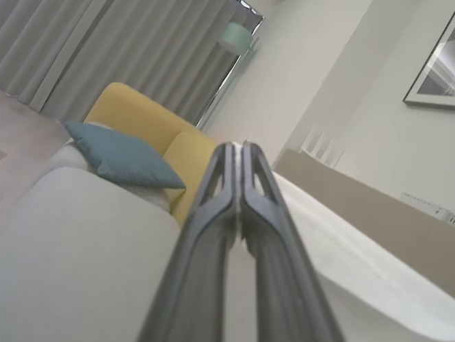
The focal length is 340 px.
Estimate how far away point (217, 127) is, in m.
2.975
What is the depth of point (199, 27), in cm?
351.7
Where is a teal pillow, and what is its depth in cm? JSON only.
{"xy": [124, 160], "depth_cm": 146.5}
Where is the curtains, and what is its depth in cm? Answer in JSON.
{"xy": [72, 14], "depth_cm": 311.1}
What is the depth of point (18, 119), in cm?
256.3
